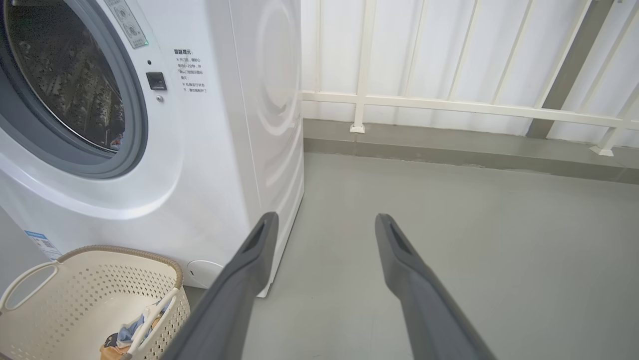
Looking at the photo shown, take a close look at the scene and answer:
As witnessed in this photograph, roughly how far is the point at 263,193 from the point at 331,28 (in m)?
0.81

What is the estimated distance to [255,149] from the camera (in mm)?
379

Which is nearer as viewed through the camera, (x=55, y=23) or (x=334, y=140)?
(x=55, y=23)

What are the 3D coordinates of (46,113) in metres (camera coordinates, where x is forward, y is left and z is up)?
(0.432, 0.507, 0.123)

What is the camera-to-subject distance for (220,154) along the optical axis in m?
0.32

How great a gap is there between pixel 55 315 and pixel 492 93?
1.48 metres

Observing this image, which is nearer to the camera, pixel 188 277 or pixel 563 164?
pixel 188 277

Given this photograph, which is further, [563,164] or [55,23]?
[563,164]

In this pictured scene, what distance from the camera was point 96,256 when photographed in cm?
47.9

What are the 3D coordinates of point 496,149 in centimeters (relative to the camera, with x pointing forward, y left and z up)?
(97.0, -72.4, 12.0)

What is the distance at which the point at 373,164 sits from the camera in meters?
0.98

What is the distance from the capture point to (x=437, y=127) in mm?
1164

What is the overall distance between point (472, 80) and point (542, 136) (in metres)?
0.49

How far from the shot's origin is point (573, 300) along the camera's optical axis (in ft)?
1.62

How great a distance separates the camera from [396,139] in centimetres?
103.2

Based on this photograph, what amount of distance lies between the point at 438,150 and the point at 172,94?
0.94 meters

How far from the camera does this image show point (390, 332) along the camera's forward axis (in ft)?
1.51
